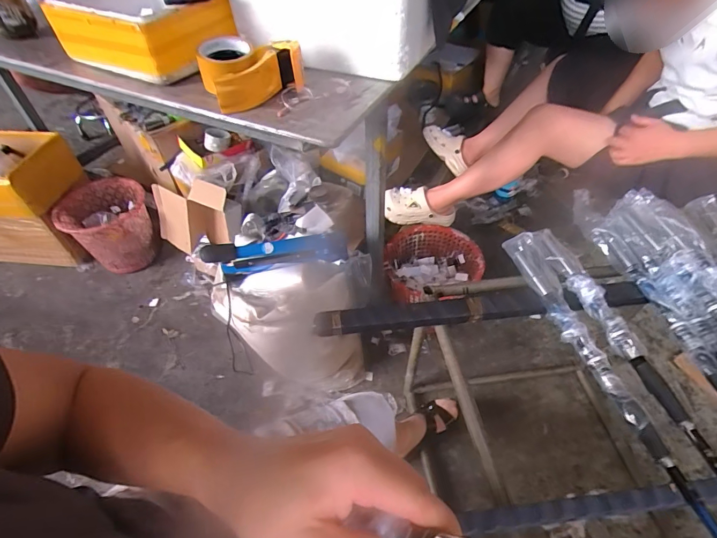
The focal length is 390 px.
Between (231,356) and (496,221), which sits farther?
(496,221)

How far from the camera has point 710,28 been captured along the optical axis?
705mm

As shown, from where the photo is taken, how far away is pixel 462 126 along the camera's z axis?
1.801 meters

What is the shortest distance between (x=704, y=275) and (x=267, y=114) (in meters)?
0.754

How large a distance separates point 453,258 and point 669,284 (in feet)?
1.938

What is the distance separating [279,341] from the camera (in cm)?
91.1

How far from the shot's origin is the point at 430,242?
4.001ft

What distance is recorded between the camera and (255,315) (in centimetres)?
82.8

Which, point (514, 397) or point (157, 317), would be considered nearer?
point (514, 397)

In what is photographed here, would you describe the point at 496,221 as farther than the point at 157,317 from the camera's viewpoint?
Yes

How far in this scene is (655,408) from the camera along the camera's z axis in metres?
1.046

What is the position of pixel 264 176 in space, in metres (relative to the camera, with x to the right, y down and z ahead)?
(-0.312, -0.306, 1.308)

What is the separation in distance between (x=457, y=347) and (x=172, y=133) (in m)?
1.151

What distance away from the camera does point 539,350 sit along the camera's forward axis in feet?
3.889

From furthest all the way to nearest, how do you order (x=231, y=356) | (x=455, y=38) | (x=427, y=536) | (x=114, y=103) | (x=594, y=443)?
(x=455, y=38), (x=114, y=103), (x=231, y=356), (x=594, y=443), (x=427, y=536)

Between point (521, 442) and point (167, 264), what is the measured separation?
127.9 cm

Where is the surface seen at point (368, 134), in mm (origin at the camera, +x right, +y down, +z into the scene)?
(19, -255, 750)

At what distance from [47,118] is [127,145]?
726 millimetres

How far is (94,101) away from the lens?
1.880m

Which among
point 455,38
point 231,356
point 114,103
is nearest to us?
point 231,356

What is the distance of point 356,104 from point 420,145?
1136 millimetres

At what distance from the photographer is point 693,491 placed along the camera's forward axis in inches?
19.31

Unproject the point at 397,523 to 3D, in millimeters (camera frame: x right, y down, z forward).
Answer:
(20, 132, 205)
